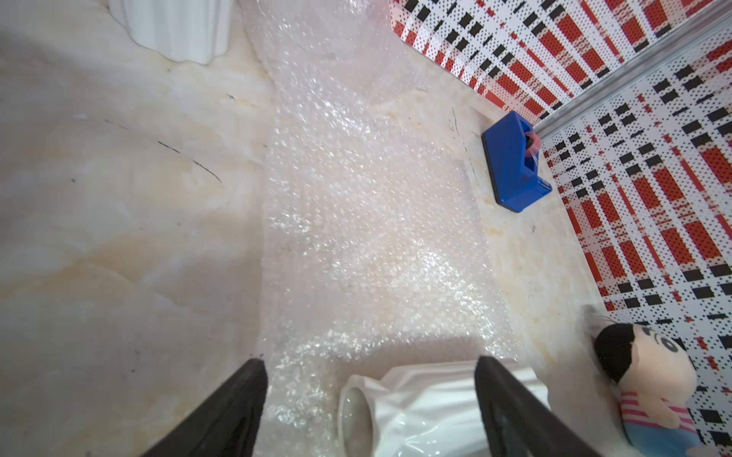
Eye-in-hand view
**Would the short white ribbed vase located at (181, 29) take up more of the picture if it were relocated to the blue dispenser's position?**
no

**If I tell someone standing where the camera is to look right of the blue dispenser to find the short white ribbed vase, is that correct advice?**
no

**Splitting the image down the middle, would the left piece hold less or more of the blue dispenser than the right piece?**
less

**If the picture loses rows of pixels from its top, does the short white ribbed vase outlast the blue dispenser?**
no

